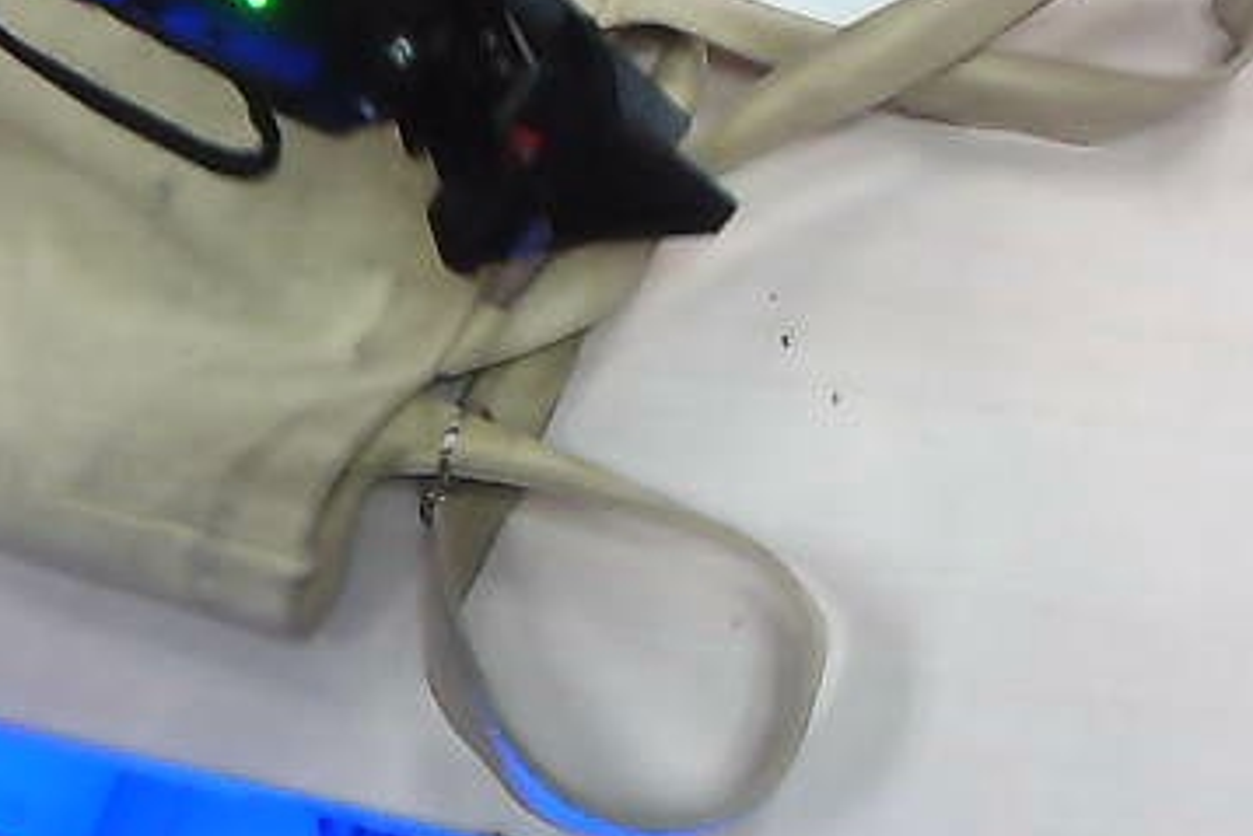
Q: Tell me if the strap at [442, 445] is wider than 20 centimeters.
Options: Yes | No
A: No
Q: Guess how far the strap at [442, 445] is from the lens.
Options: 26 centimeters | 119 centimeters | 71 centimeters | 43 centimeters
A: 43 centimeters
